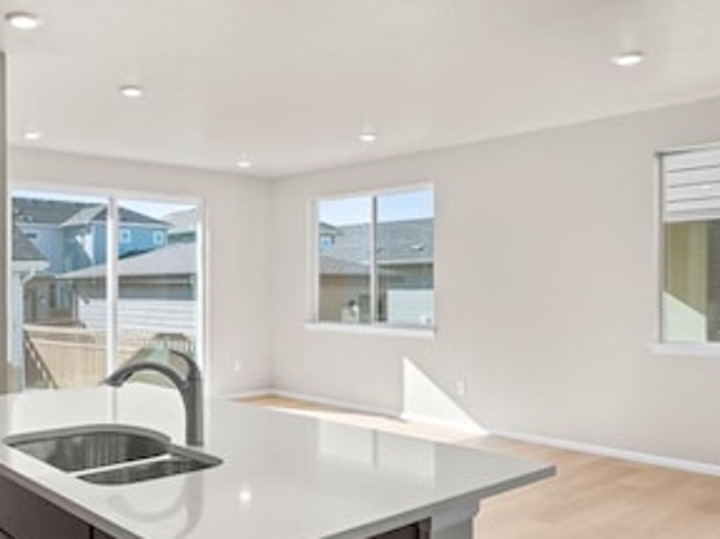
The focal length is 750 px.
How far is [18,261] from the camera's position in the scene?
6461mm

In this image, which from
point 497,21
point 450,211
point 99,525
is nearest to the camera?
point 99,525

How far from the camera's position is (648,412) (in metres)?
5.71

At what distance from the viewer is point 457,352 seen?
682 cm

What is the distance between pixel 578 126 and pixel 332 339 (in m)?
3.21

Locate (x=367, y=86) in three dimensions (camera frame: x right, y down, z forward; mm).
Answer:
(17, -1142, 4833)

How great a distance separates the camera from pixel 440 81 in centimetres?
479

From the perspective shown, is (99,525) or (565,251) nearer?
(99,525)

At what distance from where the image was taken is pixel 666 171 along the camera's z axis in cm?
575

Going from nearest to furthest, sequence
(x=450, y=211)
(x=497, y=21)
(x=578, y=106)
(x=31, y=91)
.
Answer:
(x=497, y=21)
(x=31, y=91)
(x=578, y=106)
(x=450, y=211)

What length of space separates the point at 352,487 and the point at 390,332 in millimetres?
5774

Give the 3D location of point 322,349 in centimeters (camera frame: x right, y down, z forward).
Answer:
(-43, 86, 798)

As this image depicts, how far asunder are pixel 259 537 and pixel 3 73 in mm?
3466

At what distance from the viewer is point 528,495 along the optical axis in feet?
15.4

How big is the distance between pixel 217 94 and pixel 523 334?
125 inches

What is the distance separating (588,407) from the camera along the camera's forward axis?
602 centimetres

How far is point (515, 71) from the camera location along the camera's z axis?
4.65 metres

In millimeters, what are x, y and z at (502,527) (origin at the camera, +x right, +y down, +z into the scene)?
(726, 1367, 4062)

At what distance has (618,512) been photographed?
444 centimetres

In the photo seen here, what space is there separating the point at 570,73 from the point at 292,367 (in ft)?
15.3

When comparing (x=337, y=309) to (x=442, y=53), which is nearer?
(x=442, y=53)

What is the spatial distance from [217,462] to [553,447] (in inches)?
189

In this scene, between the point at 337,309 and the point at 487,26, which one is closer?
the point at 487,26
